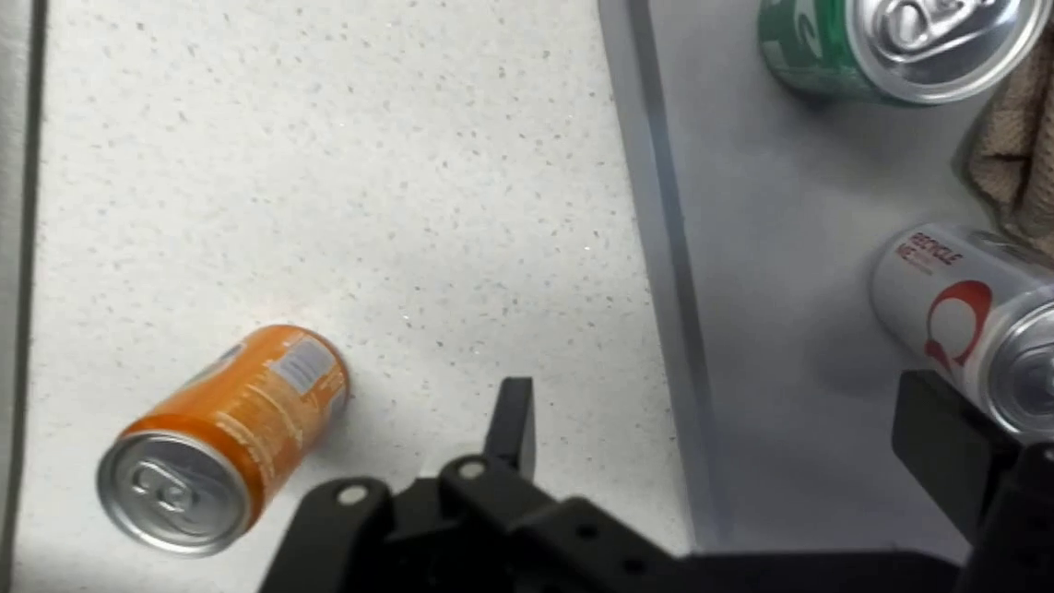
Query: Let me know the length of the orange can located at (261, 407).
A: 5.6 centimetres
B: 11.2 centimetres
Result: B: 11.2 centimetres
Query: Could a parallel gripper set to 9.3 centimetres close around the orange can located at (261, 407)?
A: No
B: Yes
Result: B: Yes
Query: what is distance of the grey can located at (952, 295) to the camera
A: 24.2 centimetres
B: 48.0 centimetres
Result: A: 24.2 centimetres
